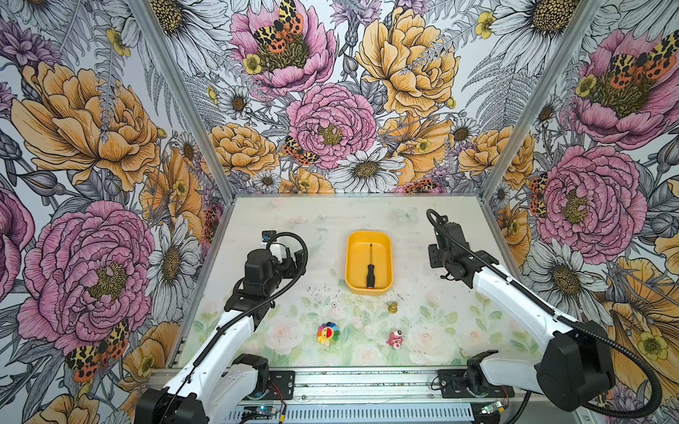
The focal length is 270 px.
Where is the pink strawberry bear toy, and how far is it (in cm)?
(395, 339), 79.4 cm
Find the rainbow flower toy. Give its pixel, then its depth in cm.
(328, 333), 83.4 cm
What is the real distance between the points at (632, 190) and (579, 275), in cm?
27.5
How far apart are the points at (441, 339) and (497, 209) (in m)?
0.665
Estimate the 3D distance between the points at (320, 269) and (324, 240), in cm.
13.2
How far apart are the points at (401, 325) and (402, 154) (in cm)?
66.5
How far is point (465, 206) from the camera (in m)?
1.221
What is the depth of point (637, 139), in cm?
62.4
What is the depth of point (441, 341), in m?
0.836
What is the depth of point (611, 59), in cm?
68.4
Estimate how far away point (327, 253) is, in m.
1.045
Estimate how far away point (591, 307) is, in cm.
74.4
